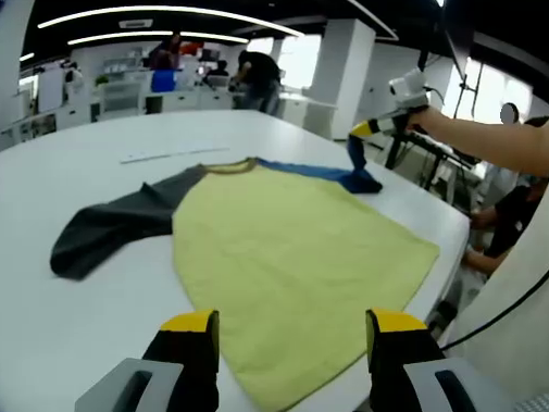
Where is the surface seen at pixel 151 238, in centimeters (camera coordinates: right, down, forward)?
(-15.8, 4.0, 26.5)

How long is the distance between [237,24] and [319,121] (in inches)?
150.52

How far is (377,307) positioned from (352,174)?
375 mm

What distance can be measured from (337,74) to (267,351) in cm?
455.6

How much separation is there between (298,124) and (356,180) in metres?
2.97

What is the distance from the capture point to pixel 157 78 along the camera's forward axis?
1922 millimetres

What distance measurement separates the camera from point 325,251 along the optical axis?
298 millimetres

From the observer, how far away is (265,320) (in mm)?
198

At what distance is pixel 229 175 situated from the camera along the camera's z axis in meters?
0.45

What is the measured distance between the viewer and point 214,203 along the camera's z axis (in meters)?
0.35

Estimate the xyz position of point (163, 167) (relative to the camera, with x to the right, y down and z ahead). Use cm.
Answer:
(-23.3, -8.1, 44.3)

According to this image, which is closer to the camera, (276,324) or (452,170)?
(276,324)

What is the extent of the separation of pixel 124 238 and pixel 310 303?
23.8 centimetres

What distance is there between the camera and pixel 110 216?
0.25m

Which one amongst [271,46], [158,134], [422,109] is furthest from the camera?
[271,46]

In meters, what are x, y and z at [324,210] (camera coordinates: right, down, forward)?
(0.085, 0.007, 0.389)

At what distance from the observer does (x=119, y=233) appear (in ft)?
0.80

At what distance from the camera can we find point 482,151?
0.28m

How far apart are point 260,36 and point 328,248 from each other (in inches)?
284.69

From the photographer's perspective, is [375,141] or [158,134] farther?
[375,141]

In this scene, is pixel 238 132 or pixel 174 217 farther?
pixel 238 132

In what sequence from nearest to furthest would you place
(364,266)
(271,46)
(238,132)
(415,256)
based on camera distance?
(364,266) < (415,256) < (238,132) < (271,46)

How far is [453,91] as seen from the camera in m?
3.02
